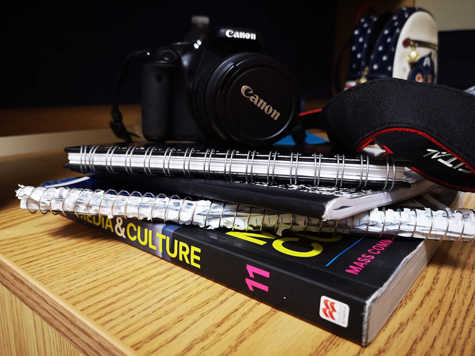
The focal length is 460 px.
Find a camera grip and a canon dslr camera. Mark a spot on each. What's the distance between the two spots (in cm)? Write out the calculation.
Camera grip: pixel (157, 99), depth ≈ 42.0 cm
Canon dslr camera: pixel (217, 90), depth ≈ 34.1 cm
Gap across the image ≈ 5.9 cm
Depth gap = 42.0 - 34.1 = 7.9 cm
Total distance = √(gap across the image² + depth gap²) = √(5.9² + 7.9²) = 9.9 cm
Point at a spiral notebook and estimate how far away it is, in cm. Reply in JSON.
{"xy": [246, 216], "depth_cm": 30.0}
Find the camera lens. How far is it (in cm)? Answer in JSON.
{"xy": [248, 99], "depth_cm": 34.6}
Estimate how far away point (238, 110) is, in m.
0.34
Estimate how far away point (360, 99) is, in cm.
31.3
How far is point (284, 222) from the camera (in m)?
0.29
